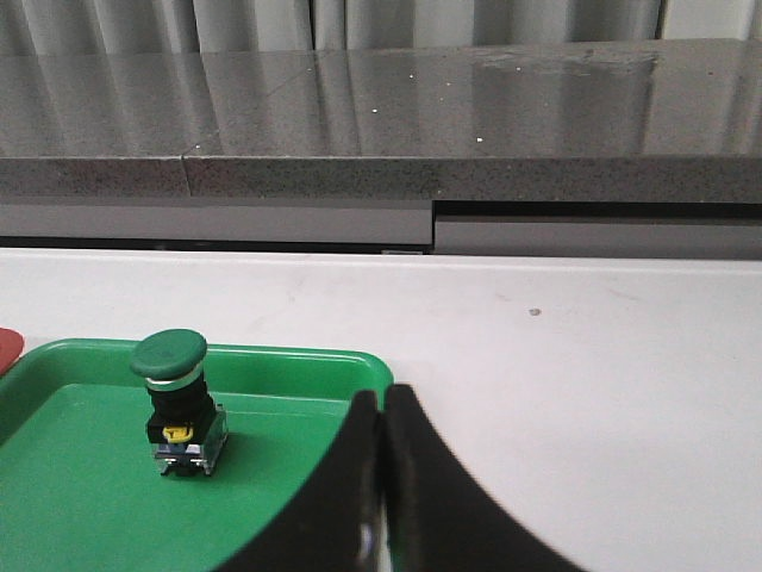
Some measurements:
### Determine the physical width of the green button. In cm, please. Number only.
3.6

